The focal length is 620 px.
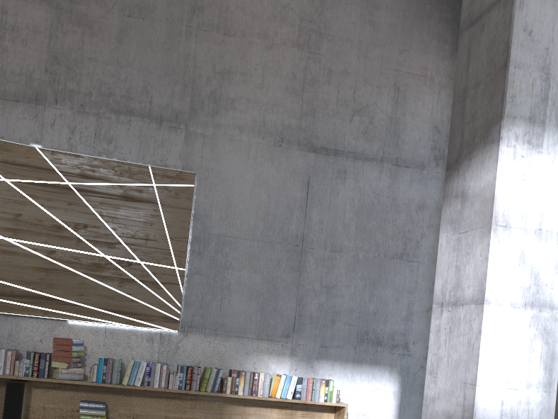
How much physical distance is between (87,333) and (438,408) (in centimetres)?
362

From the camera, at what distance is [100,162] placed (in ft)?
19.1

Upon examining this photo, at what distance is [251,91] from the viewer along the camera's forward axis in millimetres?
6336

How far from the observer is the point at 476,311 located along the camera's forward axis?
2.84 m

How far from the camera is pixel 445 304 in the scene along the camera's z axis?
123 inches

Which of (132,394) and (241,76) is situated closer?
(132,394)

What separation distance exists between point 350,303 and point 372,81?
225 cm

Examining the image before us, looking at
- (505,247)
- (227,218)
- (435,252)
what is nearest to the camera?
(505,247)

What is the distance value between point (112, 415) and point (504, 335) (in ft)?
12.9

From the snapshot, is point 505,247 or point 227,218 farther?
point 227,218

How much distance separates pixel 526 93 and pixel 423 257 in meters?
3.63

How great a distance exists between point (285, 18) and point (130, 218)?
8.23ft

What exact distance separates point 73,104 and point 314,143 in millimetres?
2306

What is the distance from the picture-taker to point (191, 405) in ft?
18.5

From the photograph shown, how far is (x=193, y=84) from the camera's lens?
244 inches

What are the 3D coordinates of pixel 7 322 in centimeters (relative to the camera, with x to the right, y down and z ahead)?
(-244, 99, 541)

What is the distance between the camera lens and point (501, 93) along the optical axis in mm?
3012

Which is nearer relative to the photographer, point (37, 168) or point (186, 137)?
point (37, 168)

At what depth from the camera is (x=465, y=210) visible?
10.2ft

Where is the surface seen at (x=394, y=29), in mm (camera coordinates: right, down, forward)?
(1172, -1794, 6816)

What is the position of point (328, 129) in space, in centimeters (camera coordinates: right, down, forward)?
(49, -78, 646)

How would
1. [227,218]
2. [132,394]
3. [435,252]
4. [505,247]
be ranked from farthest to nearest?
[435,252]
[227,218]
[132,394]
[505,247]

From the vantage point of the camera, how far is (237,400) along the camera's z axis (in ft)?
18.9
